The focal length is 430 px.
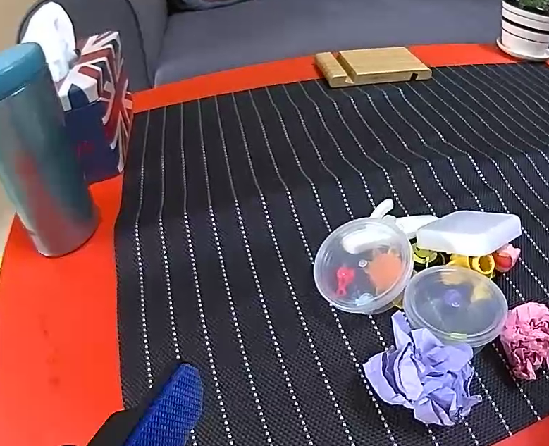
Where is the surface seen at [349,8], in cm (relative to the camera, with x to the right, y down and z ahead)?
(14.0, -46.9, 85.4)

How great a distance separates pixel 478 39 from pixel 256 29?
41.9cm

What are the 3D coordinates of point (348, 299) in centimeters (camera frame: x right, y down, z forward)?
(4.1, 4.4, 24.1)

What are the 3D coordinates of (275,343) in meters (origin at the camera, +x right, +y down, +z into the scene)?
(-0.001, 0.071, 0.251)

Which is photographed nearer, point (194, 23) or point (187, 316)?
point (187, 316)

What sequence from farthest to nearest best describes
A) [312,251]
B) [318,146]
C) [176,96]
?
[176,96] → [318,146] → [312,251]

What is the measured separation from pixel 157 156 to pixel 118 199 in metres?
0.07

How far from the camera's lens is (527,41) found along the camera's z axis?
510mm

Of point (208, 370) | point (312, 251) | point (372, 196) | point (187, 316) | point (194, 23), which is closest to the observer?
point (208, 370)

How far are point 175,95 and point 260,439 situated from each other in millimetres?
416

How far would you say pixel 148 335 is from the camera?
0.868 ft

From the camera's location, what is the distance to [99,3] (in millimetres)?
576

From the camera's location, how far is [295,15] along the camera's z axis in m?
0.83

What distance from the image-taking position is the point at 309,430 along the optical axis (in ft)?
0.69

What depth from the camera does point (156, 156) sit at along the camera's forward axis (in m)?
0.41

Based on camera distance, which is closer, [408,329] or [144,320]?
[408,329]

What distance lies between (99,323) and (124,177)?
159mm

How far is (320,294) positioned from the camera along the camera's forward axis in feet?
0.90

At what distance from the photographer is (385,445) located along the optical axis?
19.6 cm

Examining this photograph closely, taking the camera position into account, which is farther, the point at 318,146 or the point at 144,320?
the point at 318,146

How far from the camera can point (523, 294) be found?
0.25 meters

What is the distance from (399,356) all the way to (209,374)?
0.12 meters

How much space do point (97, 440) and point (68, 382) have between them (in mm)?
201
